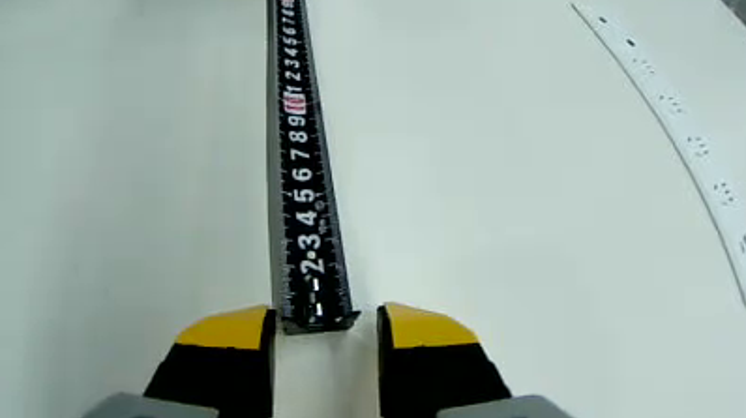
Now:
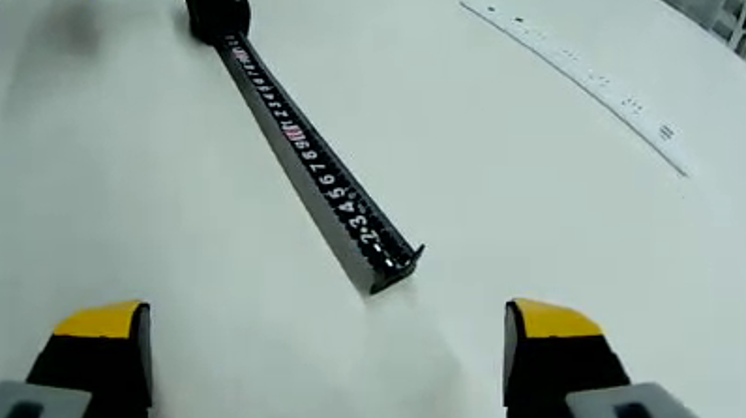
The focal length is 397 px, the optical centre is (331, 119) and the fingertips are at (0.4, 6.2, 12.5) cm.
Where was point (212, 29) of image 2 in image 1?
out of view
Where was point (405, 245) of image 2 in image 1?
[346, 294]
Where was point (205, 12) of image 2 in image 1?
out of view
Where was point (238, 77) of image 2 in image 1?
[271, 22]
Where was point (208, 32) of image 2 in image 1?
out of view
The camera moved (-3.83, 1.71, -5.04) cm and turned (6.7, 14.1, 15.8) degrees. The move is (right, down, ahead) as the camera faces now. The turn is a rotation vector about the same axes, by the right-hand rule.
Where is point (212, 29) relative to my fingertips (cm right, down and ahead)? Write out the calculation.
Match in image 1: out of view, so can't triangulate
Estimated depth ≈ 31.1 cm
Right of the camera ≈ -9.8 cm
Down from the camera ≈ -7.5 cm
Offset = (right, down, depth) - fingertips = (-9.8, -7.5, 31.1) - (0.4, 6.2, 12.5) = (-10.2, -13.7, 18.6) cm
If I closed now, would that point be between the fingertips? no
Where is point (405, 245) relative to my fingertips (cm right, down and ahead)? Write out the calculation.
Match in image 1: (346, 294)
Lens distortion: small
Corrected for the turn = (346, 294) rotated by (-6.7, -14.1, -15.8) degrees = (304, 356)
Shift in y = 356 - 245 = 111 px
Pixels from centre = 356 - 119 = 237 px
Depth = (focal length × move down - pixels from centre × move ahead) / shift = (397 × 1.71 - 237 × (-5.04)) / 111 = (678.87 - (-1194.48)) / 111 = 1873.35 / 111 = 16.9 cm
Right of the camera ≈ 3.3 cm
Down from the camera ≈ 5.6 cm
Offset = (right, down, depth) - fingertips = (3.3, 5.6, 16.9) - (0.4, 6.2, 12.5) = (2.9, -0.6, 4.4) cm
If I closed now, would that point be between the fingertips? no
